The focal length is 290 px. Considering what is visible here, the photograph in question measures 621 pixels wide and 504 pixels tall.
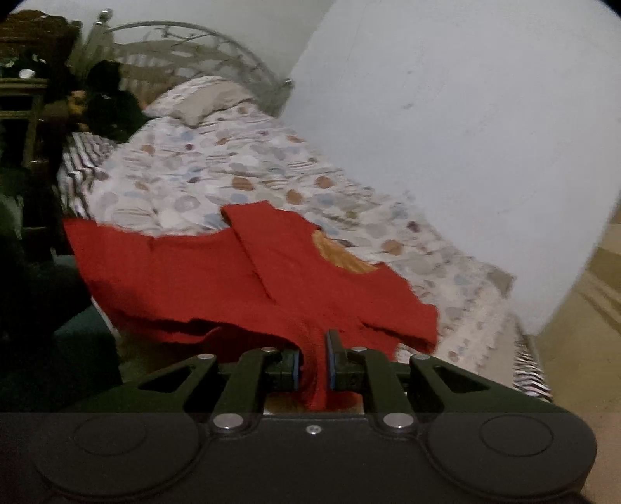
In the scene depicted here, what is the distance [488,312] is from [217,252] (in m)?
0.691

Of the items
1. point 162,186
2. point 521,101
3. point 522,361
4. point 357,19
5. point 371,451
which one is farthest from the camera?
point 357,19

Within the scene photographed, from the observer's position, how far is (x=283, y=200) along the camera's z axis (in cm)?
76.8

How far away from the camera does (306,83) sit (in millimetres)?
1886

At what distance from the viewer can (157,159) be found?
2.547 feet

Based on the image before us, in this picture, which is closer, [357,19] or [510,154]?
[510,154]

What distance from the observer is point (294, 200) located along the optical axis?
783 millimetres

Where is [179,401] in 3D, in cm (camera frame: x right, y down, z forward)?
(-3.3, 3.3, 6.1)

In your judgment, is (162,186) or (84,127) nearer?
(162,186)

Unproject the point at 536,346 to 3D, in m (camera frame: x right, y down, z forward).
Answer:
(1.184, 0.424, 1.168)

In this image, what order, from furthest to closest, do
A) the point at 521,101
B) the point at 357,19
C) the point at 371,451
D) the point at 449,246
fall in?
the point at 357,19
the point at 521,101
the point at 449,246
the point at 371,451

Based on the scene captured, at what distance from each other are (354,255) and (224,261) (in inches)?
12.85

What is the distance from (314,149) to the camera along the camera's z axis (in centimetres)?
104.4

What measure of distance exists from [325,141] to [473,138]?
99.4cm

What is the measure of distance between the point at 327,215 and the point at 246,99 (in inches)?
30.63

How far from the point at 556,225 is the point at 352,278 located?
1408mm

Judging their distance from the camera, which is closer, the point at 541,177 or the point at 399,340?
the point at 399,340

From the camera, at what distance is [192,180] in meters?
0.702

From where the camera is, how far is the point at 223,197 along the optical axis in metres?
0.671

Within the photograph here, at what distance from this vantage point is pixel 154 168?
2.375 ft

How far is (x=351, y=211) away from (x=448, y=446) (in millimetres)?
822

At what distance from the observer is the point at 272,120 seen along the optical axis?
43.66 inches

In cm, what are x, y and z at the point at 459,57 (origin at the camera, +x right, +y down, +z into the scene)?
(89.9, -130.0, 127.4)
